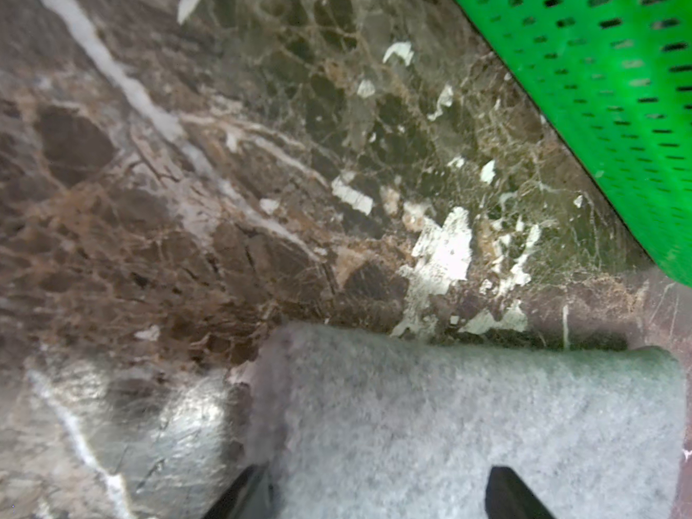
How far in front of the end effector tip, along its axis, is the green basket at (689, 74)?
The green basket at (689, 74) is 49 millimeters ahead.

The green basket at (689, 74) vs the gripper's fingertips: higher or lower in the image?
The green basket at (689, 74) is higher in the image.

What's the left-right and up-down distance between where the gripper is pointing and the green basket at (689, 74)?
Approximately 85 millimeters to the right and 93 millimeters up.

